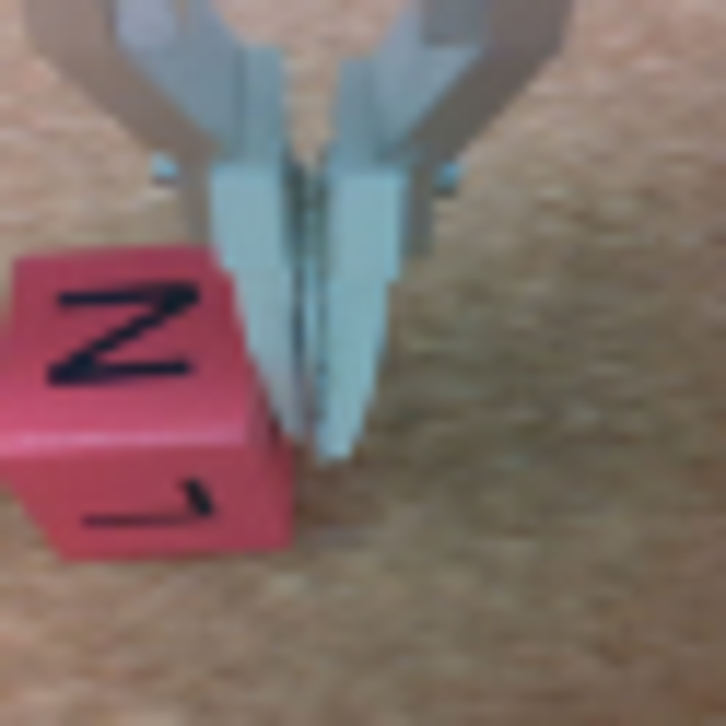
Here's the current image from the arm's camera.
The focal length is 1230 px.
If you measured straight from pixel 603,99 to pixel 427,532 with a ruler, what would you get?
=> Somewhere around 9.4 centimeters.
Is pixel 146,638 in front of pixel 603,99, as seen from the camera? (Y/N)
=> Y
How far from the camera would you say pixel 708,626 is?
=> I'd say 17.1 centimeters.
